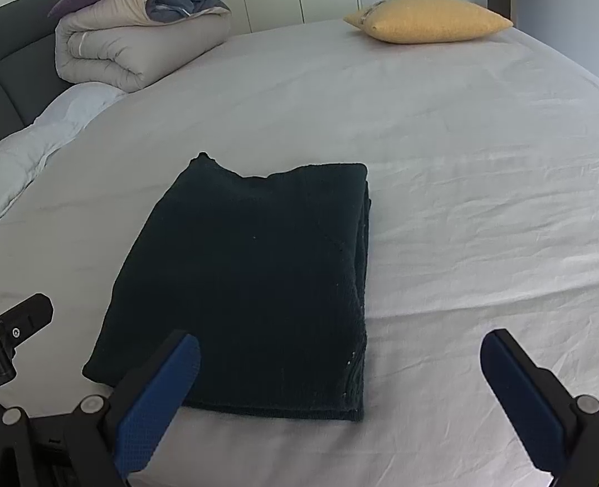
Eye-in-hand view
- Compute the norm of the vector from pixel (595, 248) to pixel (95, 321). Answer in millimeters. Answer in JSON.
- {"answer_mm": 495}
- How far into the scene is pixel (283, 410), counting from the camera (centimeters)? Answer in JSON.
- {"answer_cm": 19.8}
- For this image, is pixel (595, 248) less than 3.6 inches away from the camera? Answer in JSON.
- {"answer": false}
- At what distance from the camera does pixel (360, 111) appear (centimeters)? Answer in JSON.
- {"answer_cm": 47.9}
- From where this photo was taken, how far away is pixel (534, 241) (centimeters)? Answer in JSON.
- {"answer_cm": 24.7}
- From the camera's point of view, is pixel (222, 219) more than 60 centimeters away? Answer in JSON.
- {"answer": false}
